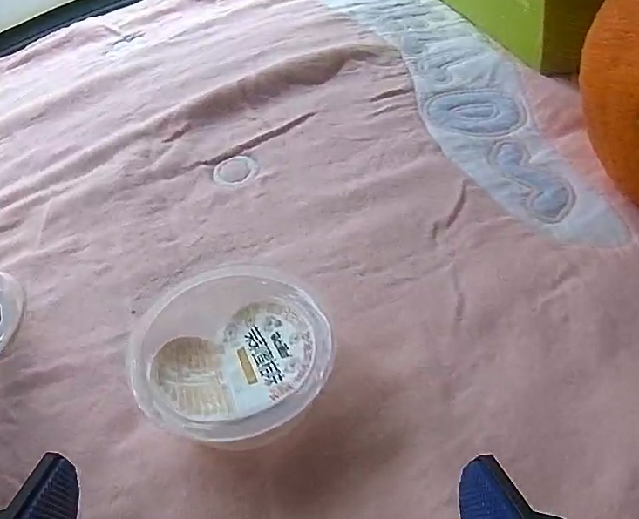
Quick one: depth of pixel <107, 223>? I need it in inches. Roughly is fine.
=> roughly 11 in
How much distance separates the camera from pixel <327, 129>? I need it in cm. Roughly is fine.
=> roughly 31 cm
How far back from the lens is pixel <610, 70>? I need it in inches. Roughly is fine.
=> roughly 8 in
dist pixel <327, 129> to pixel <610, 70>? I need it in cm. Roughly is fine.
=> roughly 16 cm
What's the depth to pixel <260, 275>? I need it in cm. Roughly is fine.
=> roughly 19 cm
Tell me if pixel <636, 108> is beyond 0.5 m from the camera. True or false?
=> false
